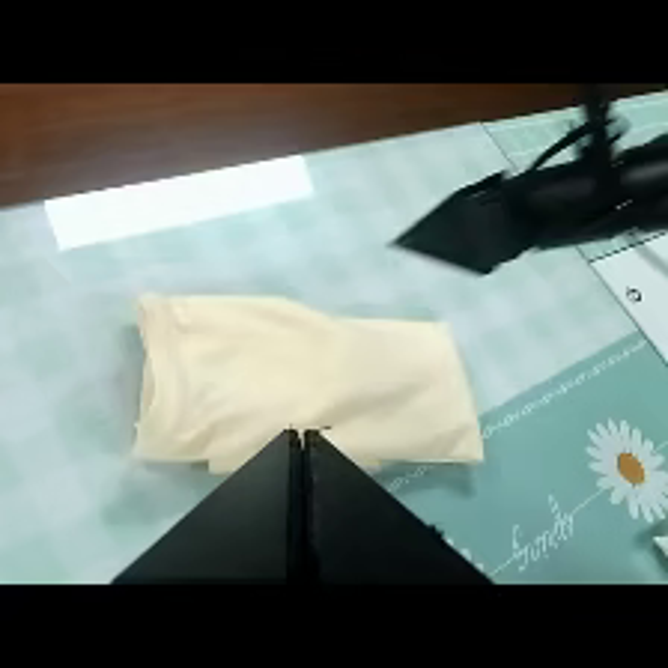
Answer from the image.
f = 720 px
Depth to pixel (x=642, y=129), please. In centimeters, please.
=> About 121.2 cm
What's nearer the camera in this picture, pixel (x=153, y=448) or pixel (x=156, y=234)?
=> Pixel (x=153, y=448)
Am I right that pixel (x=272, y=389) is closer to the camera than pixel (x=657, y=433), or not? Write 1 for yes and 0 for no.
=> 1
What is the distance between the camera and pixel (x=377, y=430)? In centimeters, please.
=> About 67.0 cm
